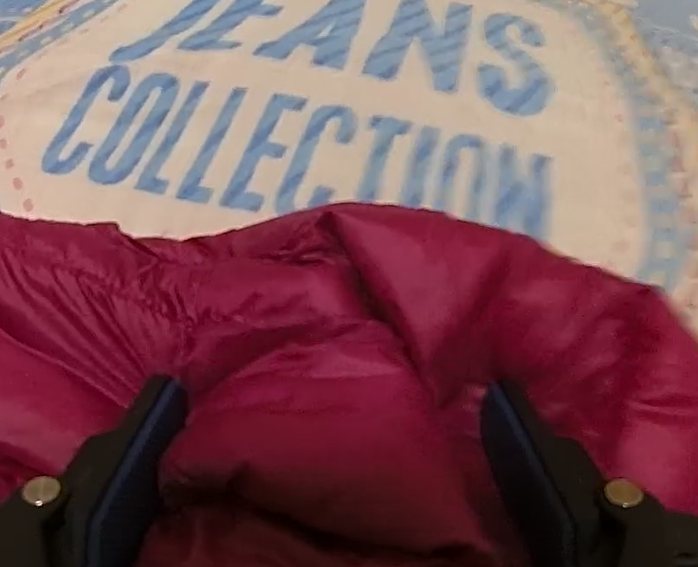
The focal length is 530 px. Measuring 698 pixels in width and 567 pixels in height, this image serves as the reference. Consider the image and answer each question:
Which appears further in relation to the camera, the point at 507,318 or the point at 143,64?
the point at 143,64

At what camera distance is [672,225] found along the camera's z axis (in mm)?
167

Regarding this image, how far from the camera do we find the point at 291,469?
0.086 m

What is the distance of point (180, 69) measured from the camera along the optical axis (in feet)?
0.603

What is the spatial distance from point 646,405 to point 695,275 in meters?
0.080

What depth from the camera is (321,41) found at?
20.2cm

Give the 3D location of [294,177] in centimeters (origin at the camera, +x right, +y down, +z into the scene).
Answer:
(-1.7, -3.2, 16.1)

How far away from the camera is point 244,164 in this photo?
0.162 metres

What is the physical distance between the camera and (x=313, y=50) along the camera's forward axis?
0.198m

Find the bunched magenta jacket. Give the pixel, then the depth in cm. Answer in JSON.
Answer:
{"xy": [347, 318], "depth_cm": 10.8}

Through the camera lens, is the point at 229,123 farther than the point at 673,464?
Yes

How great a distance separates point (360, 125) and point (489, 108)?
0.052 meters

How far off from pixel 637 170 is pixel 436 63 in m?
0.091

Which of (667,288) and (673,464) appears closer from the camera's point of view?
(673,464)

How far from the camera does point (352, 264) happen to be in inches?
4.53

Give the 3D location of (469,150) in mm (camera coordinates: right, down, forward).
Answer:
(42, -45, 175)

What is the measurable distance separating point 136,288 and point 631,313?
0.383 ft

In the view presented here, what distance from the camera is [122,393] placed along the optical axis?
0.360 ft
